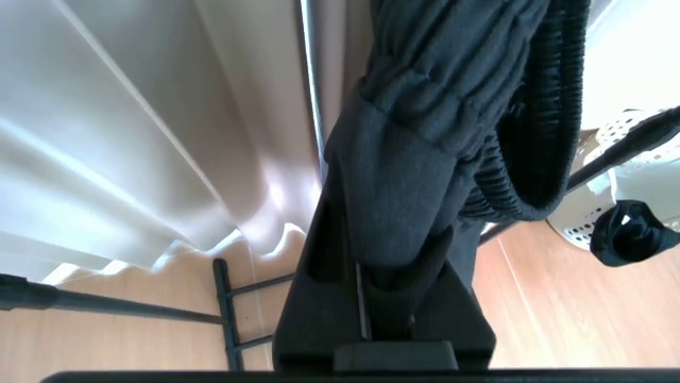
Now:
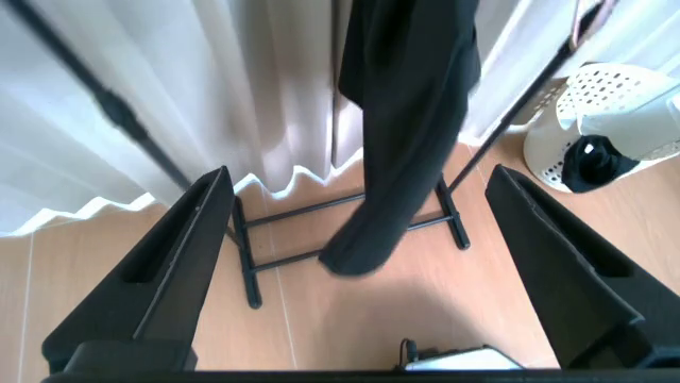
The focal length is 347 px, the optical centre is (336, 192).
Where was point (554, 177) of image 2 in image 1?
[579, 237]
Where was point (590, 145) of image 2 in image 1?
[626, 216]
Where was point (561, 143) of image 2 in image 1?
[590, 206]
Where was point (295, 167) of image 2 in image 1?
[286, 225]
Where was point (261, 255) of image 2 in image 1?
[248, 329]
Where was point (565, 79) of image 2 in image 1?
[595, 130]
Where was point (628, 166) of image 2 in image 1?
[674, 240]
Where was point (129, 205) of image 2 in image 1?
[103, 269]
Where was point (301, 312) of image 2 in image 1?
out of view
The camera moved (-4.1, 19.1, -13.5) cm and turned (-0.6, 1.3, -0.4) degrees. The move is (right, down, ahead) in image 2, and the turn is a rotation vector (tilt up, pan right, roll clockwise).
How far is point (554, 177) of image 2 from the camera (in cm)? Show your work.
Same point in image 1: (579, 237)
Lens distortion: small
Corrected for the turn = (579, 237) rotated by (0.6, -1.3, 0.4) degrees = (567, 234)
Parallax in y = 234 - 177 = 57 px
Pixels from centre = 234 - 192 = 42 px
Depth = (focal length * move down - pixels from centre * move ahead) / parallax = (347 * 19.1 - 42 * (-13.5)) / 57 = (6627.7 - (-567)) / 57 = 7194.7 / 57 = 126.2 cm
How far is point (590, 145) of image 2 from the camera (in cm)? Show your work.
Same point in image 1: (626, 216)
Lens distortion: small
Corrected for the turn = (626, 216) rotated by (0.6, -1.3, 0.4) degrees = (613, 214)
Parallax in y = 214 - 145 = 69 px
Pixels from centre = 214 - 192 = 22 px
Depth = (focal length * move down - pixels from centre * move ahead) / parallax = (347 * 19.1 - 22 * (-13.5)) / 69 = (6627.7 - (-297)) / 69 = 6924.7 / 69 = 100.4 cm
